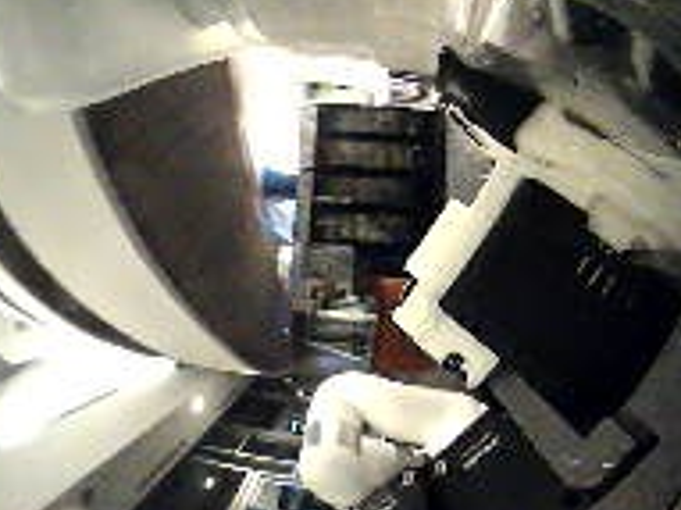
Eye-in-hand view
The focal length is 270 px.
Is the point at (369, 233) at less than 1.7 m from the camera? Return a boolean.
False
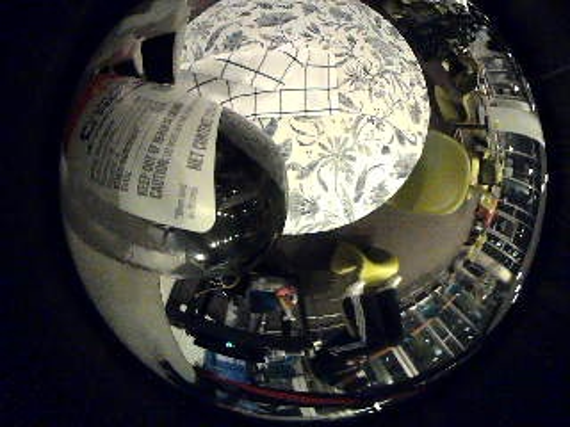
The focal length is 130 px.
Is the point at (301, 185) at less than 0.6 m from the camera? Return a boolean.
True
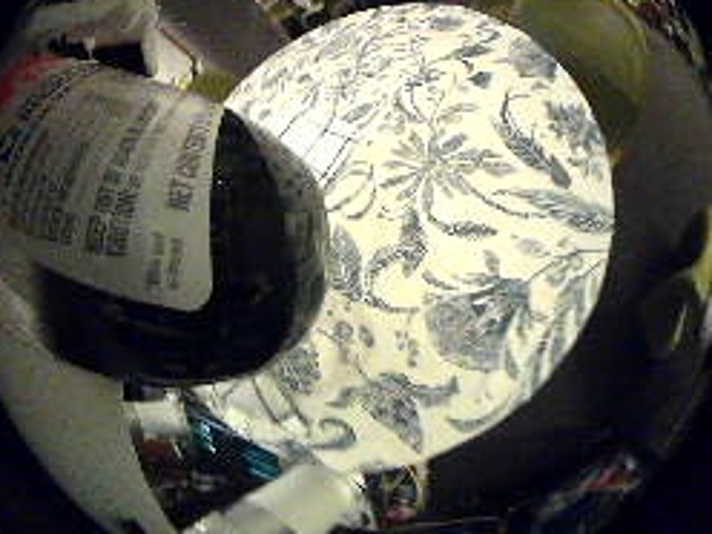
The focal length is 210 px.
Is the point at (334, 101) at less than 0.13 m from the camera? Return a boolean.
False
